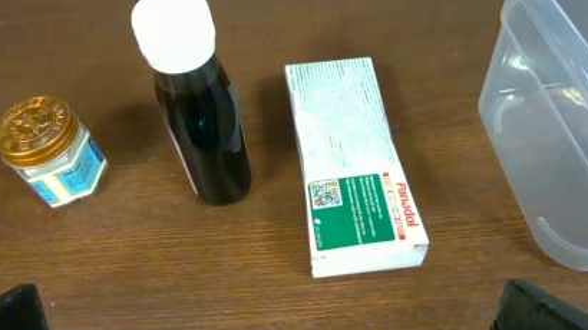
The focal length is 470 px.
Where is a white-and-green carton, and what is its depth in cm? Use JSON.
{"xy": [367, 234], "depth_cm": 20.2}
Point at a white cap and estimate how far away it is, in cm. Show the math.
Location: (169, 15)
Edge pixels: (138, 40), (211, 19)
Span in pixels = sqrt((211 - 138)^2 + (40 - 19)^2) = 76 px
Actual span: about 2.8 cm
Distance = focal length * actual span / span in pixels = 470 * 2.8 / 76 = 17.3 cm
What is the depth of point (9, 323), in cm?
8.3
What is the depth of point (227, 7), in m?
0.359
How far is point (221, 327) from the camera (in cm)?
21.1
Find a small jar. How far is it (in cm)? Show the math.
Location: (42, 141)
Edge pixels: (11, 107), (94, 191)
Span in pixels = sqrt((94 - 11)^2 + (191 - 107)^2) = 118 px
Actual span: about 6.0 cm
Distance = focal length * actual span / span in pixels = 470 * 6.0 / 118 = 23.9 cm
